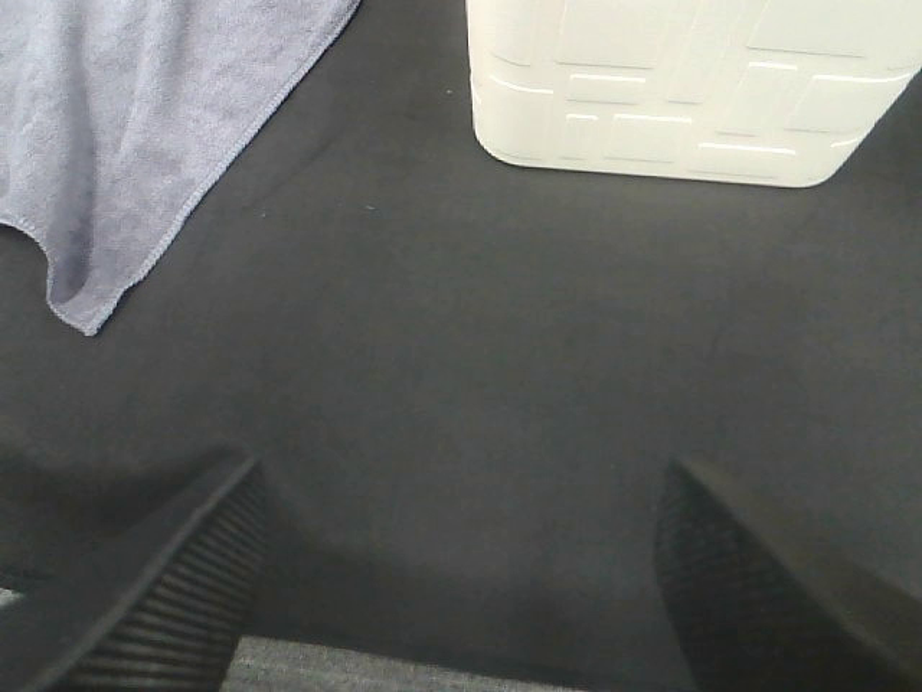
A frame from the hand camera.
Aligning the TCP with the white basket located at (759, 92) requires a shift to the right.
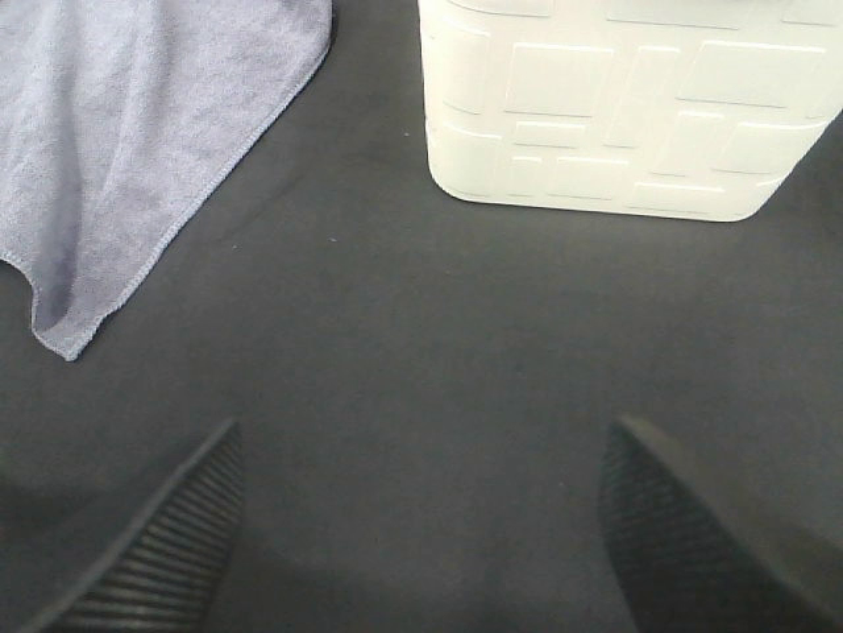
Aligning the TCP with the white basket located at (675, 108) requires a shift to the right.
